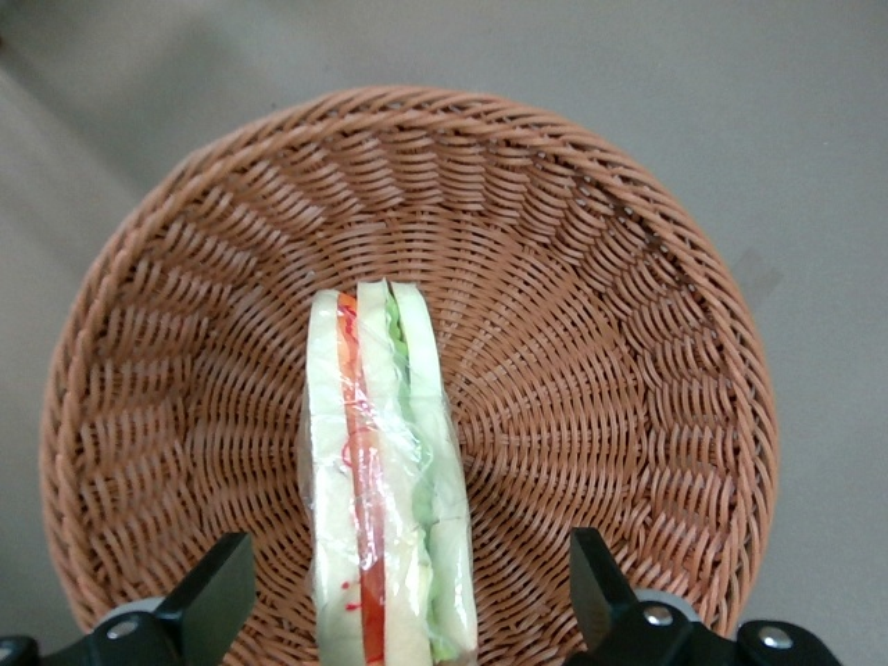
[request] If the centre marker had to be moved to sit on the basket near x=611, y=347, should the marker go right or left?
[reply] Right.
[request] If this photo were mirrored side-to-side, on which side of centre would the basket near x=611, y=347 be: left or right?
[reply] Left.
